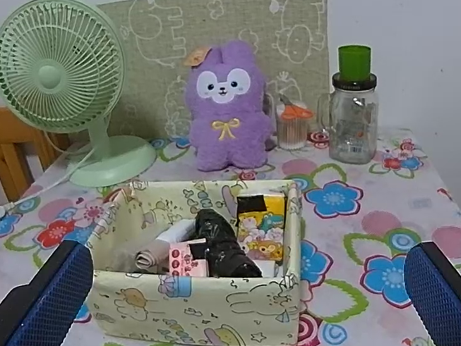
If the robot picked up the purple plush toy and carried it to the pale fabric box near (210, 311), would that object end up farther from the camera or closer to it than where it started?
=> Closer.
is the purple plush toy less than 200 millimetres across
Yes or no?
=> Yes.
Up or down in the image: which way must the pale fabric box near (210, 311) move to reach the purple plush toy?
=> Up.
